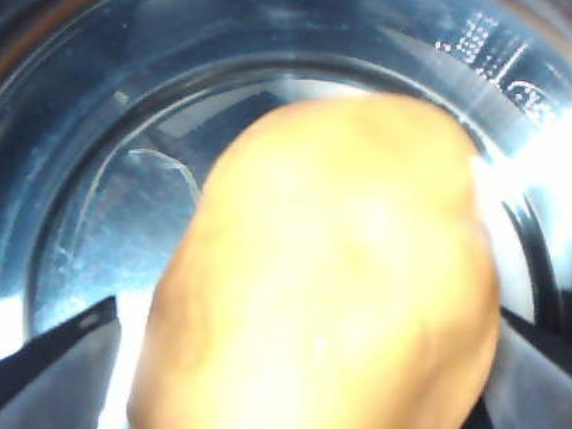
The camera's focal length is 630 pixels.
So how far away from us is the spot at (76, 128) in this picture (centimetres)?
16.6 cm or so.
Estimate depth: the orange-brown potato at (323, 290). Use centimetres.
9.5 cm from the camera.
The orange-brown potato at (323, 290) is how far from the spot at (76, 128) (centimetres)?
Just about 9.9 cm.
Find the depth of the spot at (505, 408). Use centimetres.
11.9 cm from the camera.
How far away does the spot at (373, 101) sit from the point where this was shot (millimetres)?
About 116 mm from the camera.
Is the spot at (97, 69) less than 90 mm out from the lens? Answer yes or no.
no
